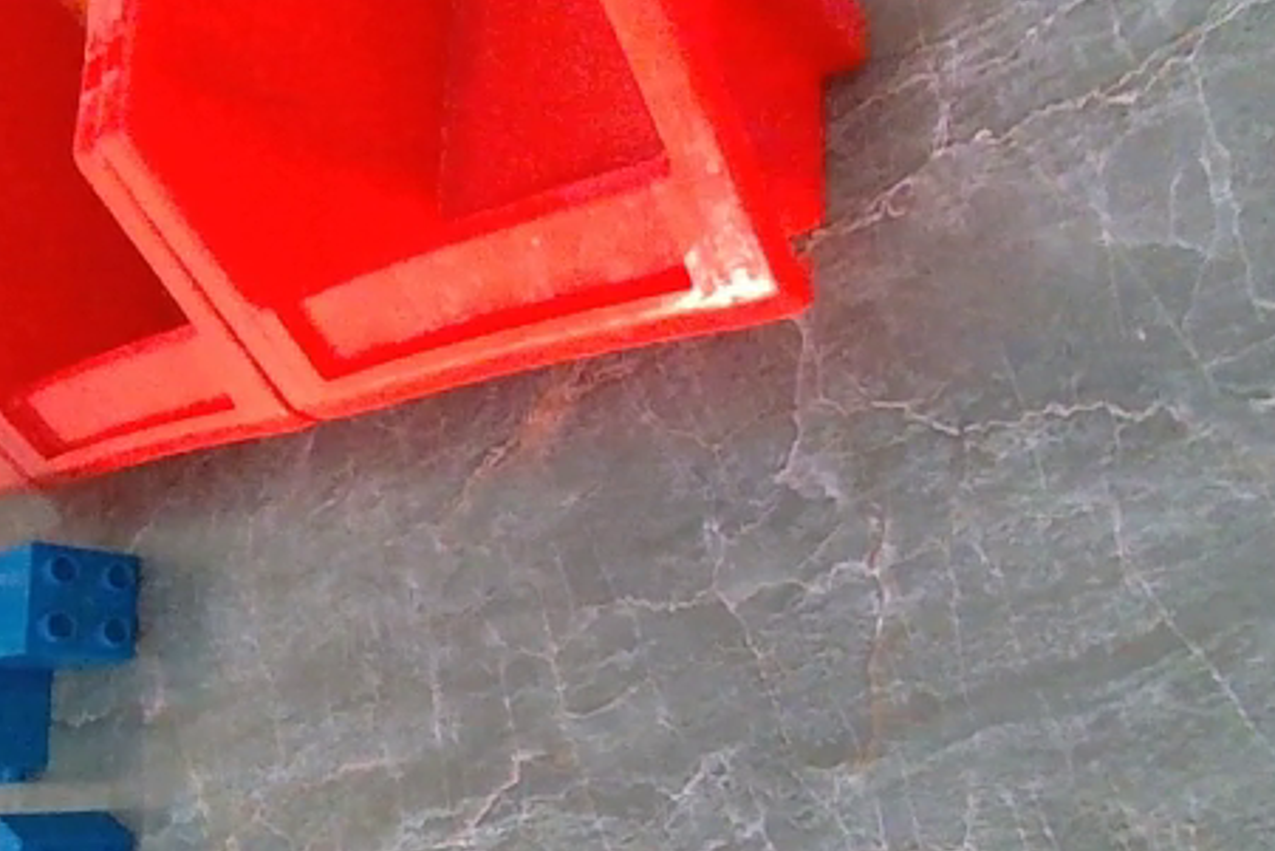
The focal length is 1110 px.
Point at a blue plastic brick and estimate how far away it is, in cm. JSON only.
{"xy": [52, 606], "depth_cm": 30.7}
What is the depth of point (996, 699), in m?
0.170
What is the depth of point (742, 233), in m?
0.162
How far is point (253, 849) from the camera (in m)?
0.279
